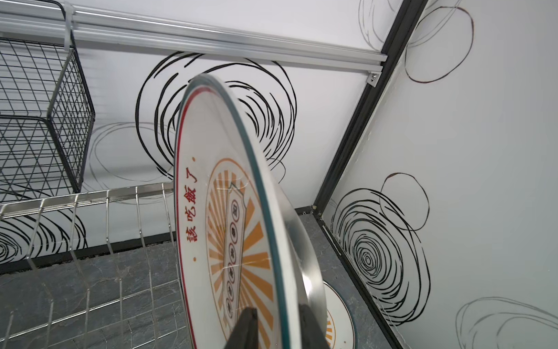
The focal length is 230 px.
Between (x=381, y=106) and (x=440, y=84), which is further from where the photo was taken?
(x=381, y=106)

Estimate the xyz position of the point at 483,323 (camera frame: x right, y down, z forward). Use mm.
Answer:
(345, 236, 383)

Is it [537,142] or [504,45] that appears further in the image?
[504,45]

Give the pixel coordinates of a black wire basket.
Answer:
(16, 121)

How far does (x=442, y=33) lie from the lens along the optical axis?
0.418 meters

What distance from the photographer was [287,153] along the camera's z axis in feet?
1.909

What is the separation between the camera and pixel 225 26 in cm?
35.9

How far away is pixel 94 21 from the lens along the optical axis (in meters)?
0.281

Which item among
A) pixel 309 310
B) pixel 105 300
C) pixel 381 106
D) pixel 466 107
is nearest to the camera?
pixel 309 310

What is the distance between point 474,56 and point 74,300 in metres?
0.798

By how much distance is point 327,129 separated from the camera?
0.581m

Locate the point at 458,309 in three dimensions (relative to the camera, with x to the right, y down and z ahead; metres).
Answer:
(0.329, 0.232, 0.418)

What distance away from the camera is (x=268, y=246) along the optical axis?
0.068m

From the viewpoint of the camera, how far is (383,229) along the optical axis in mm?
555

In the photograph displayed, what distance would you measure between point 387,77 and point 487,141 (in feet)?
0.723

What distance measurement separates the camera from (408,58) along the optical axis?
476mm

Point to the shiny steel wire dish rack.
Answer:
(60, 208)

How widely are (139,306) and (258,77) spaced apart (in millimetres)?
468

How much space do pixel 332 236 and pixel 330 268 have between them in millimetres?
156
